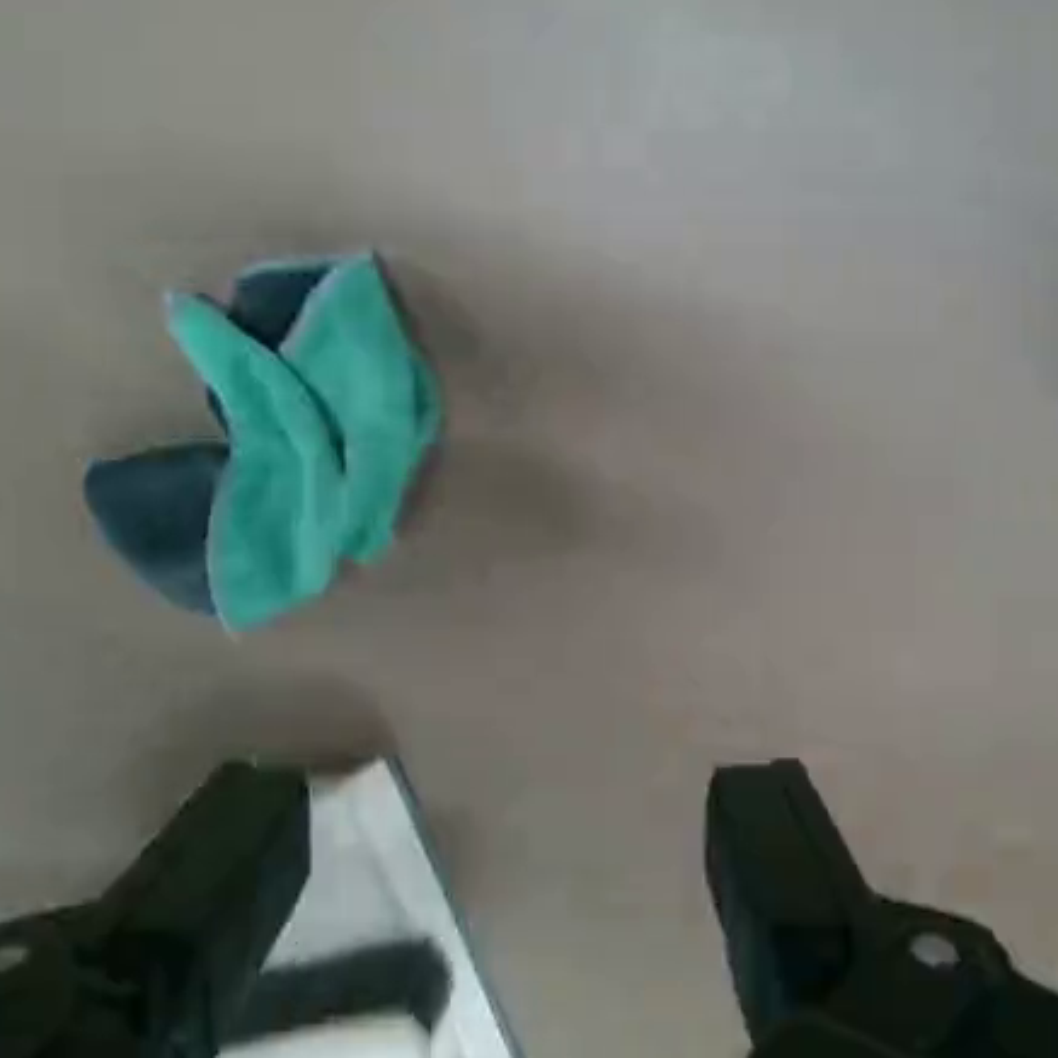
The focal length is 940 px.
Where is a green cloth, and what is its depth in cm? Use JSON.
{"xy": [332, 415], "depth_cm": 31.7}
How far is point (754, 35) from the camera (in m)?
0.31
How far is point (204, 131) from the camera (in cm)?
32.5
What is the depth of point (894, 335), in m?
0.34
